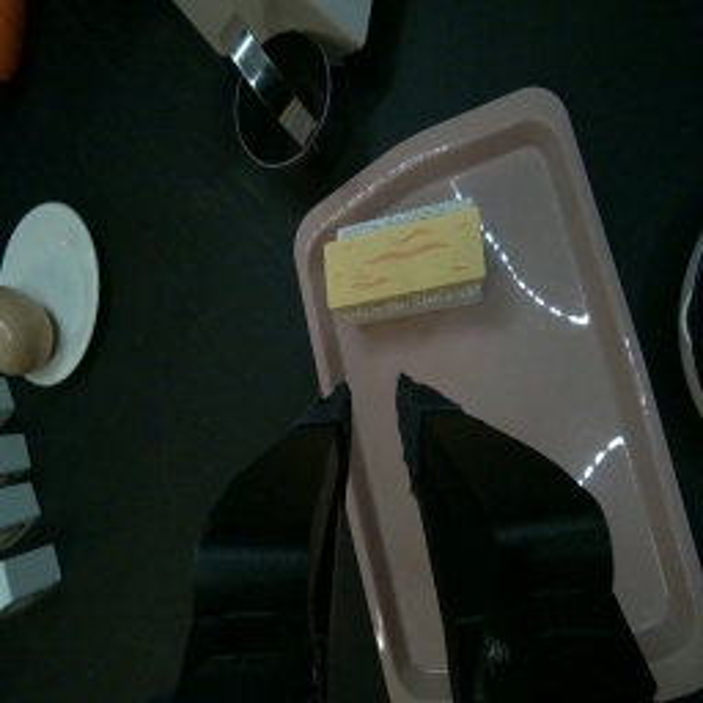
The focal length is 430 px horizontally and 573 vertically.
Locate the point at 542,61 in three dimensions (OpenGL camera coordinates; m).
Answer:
(0.094, 0.107, -0.212)

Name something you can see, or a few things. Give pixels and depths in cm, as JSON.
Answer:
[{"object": "plate", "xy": [536, 330], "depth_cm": 20.5}]

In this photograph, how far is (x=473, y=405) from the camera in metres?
0.213

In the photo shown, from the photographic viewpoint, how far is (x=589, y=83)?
205 mm

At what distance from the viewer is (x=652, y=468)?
7.13 inches

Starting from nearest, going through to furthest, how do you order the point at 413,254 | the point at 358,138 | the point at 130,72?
the point at 413,254
the point at 358,138
the point at 130,72

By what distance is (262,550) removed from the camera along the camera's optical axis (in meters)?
0.071

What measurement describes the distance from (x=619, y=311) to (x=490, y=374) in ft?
0.193

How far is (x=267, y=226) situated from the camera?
0.258 meters

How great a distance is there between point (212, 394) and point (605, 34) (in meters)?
0.253

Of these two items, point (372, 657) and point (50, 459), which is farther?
point (50, 459)

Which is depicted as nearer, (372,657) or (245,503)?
(245,503)

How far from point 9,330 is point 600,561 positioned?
0.337 m

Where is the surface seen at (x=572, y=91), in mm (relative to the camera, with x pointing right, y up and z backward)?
(106, 93, -207)

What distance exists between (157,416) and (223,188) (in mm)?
117

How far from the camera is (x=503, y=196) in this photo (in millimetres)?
214

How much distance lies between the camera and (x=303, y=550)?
0.233ft

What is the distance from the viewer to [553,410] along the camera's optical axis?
20.1cm
